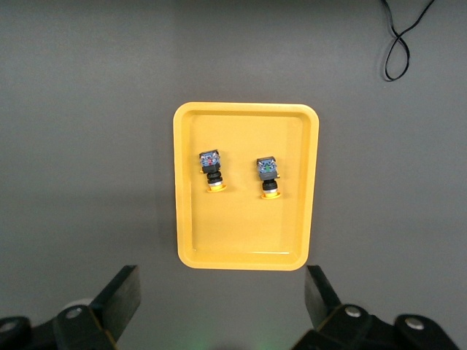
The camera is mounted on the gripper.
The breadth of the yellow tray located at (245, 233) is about 0.267 metres.
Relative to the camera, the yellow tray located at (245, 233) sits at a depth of 0.595 metres.
